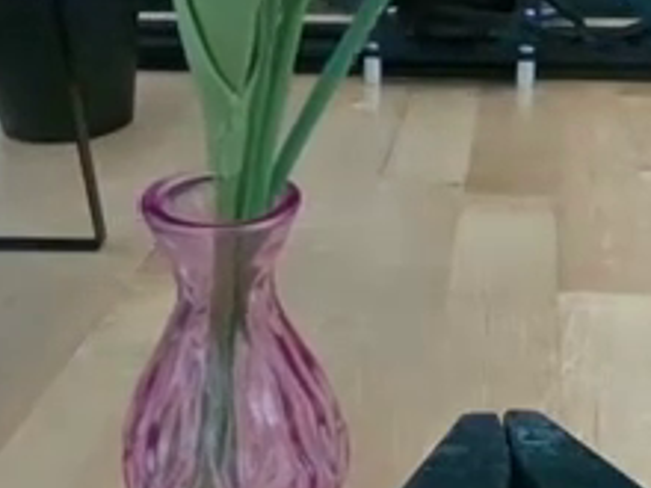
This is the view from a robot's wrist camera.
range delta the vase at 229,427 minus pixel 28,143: -37.3 centimeters
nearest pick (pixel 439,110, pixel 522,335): Pixel 522,335
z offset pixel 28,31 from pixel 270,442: 32.4 centimeters
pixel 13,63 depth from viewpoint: 57.3 centimeters
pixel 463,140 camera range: 57.9 centimeters
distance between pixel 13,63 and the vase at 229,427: 40.7 centimeters
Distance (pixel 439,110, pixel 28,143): 25.8 centimeters
